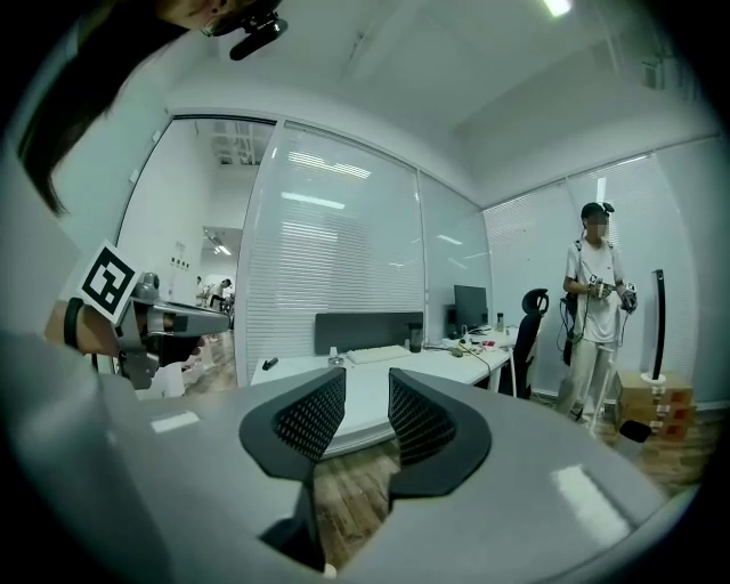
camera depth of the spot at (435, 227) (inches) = 57.8
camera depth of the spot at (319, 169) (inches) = 40.4
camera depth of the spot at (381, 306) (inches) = 44.7
